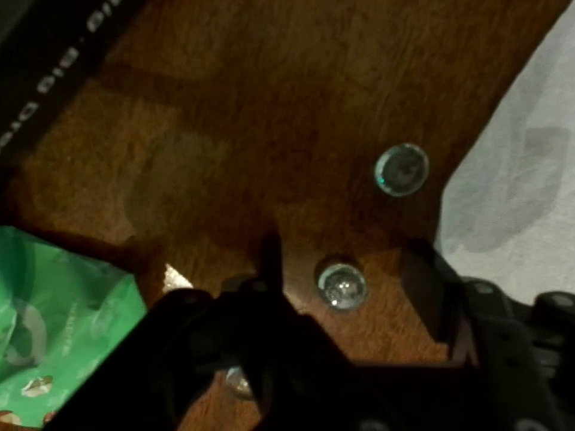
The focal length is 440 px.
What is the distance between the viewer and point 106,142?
15.2 cm

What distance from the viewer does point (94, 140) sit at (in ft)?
0.495

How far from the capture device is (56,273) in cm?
14.6

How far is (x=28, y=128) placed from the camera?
12.8cm

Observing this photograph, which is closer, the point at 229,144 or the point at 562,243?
the point at 229,144

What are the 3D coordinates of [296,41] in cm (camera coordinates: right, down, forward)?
(0.3, -6.0, 15.2)

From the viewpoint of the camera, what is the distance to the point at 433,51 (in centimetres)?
15.9

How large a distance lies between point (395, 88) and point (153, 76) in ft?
0.279

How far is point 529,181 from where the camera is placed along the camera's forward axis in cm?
17.4

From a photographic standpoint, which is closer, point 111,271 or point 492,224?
point 111,271

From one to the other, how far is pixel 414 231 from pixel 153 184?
0.101 meters

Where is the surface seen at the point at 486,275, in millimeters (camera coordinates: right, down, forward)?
(80, 24, 182)

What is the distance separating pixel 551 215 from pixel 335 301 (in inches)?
3.59

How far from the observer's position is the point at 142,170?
155 millimetres

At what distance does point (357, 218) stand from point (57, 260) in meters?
0.109

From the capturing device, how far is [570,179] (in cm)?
17.7

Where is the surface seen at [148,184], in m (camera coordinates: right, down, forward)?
(-0.051, -0.011, 0.157)

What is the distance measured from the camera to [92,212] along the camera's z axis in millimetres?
157

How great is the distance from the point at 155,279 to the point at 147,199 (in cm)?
3.2

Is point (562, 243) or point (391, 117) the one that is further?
point (562, 243)

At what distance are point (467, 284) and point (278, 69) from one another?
0.304 ft
